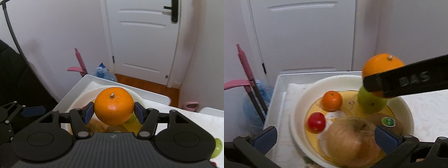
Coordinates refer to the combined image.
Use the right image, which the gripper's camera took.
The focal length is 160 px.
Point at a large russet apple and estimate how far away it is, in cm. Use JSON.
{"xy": [352, 143], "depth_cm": 16.8}
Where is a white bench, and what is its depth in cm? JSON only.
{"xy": [432, 108], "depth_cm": 29.1}
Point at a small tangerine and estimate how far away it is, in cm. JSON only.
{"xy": [331, 100], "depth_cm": 27.2}
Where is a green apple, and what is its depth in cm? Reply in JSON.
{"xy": [370, 102], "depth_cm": 25.4}
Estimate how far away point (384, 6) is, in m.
0.937
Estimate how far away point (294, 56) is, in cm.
125.0
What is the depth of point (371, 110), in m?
0.262
